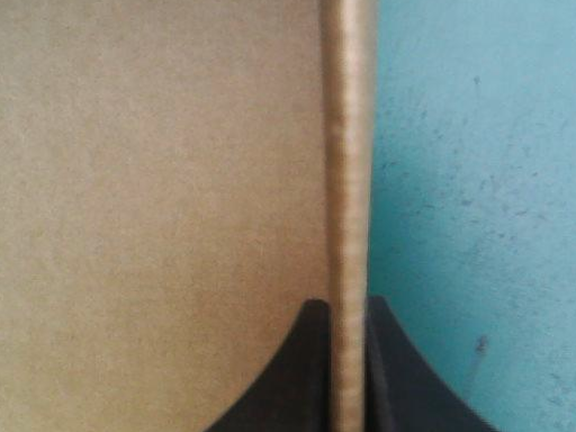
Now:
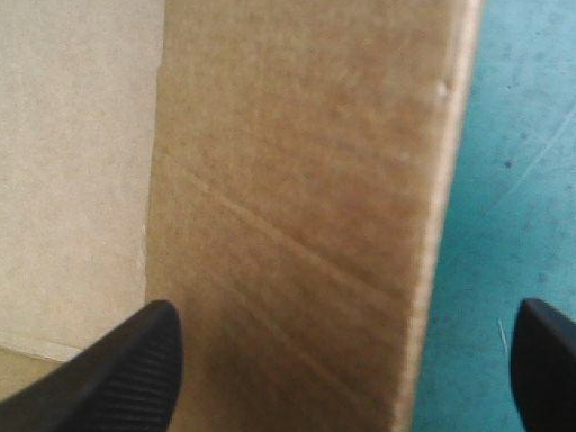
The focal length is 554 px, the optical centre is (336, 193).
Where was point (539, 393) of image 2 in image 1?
on the gripper
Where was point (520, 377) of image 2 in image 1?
on the gripper
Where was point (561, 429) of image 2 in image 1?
on the gripper
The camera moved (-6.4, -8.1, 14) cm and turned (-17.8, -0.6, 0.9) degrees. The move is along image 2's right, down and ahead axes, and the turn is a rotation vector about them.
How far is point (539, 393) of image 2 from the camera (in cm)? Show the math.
Same point in image 1: it moves with the camera, so can't triangulate
Estimated depth ~ 10.7 cm
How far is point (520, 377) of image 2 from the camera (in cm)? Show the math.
Same point in image 1: it moves with the camera, so can't triangulate
Estimated depth ~ 11.6 cm
